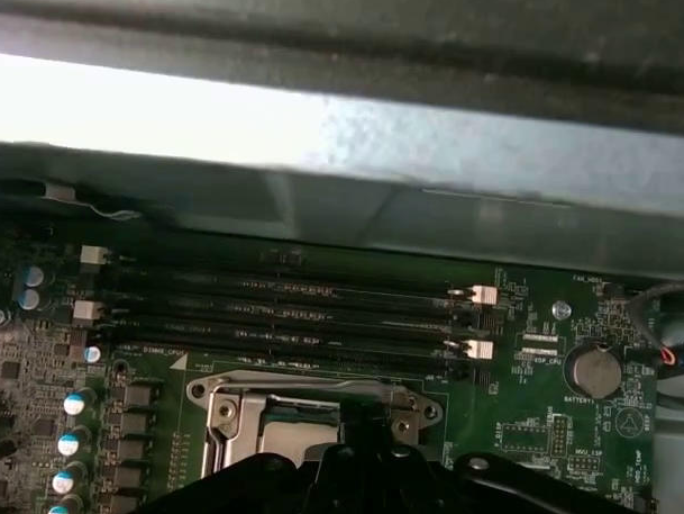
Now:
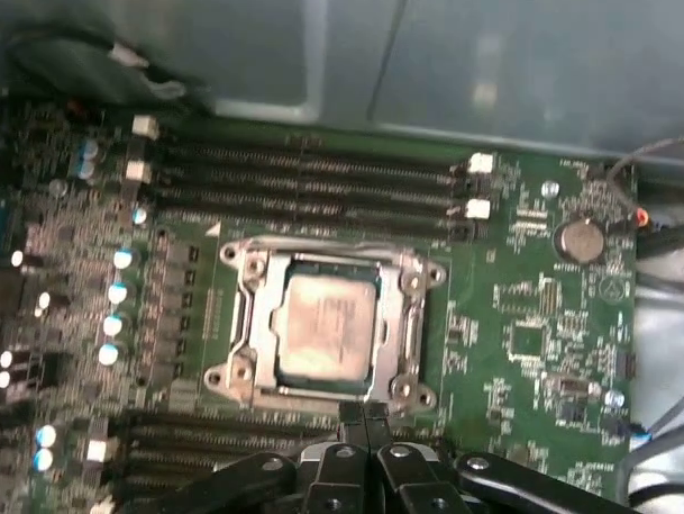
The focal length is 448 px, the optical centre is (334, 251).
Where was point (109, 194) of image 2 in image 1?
[59, 323]
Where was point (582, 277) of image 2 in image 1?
[596, 410]
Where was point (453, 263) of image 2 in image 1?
[450, 398]
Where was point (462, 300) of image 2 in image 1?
[460, 440]
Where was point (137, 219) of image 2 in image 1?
[90, 359]
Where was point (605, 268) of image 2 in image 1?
[622, 399]
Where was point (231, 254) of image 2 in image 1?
[200, 391]
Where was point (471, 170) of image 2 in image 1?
[473, 299]
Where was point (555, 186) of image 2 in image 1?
[567, 307]
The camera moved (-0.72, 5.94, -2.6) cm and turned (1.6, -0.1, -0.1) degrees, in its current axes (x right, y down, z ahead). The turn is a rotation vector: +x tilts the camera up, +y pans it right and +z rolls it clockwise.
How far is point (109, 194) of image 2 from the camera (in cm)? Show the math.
Match in image 1: (59, 323)
Lens distortion: small
Corrected for the turn = (59, 323) rotated by (-1.6, 0.1, 0.1) degrees = (59, 335)
Parallax in y = 335 - 194 = 141 px
Pixels from centre = 335 - 251 = 84 px
Depth = (focal length * move down - pixels from centre * move ahead) / parallax = (448 * 5.94 - 84 * (-2.6)) / 141 = (2661.12 - (-218.4)) / 141 = 2879.52 / 141 = 20.4 cm
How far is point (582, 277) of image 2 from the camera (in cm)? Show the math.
Match in image 1: (596, 410)
Lens distortion: small
Corrected for the turn = (596, 410) rotated by (-1.6, 0.1, 0.1) degrees = (599, 425)
Parallax in y = 425 - 277 = 148 px
Pixels from centre = 425 - 251 = 174 px
Depth = (focal length * move down - pixels from centre * move ahead) / parallax = (448 * 5.94 - 174 * (-2.6)) / 148 = (2661.12 - (-452.4)) / 148 = 3113.52 / 148 = 21.0 cm
